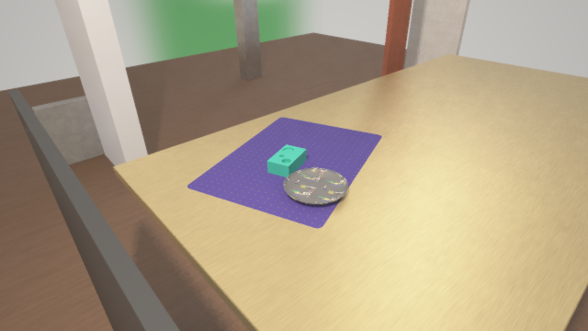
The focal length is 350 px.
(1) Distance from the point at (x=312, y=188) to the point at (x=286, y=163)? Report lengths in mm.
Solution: 104
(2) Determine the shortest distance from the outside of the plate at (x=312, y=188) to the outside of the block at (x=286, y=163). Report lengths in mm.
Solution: 10
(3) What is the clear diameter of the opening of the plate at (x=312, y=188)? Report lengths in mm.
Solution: 159
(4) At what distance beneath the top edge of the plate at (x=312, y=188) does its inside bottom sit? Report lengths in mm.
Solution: 14
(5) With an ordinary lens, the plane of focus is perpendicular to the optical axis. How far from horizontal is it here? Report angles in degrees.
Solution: 60
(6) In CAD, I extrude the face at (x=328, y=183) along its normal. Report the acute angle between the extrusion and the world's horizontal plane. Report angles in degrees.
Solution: 89
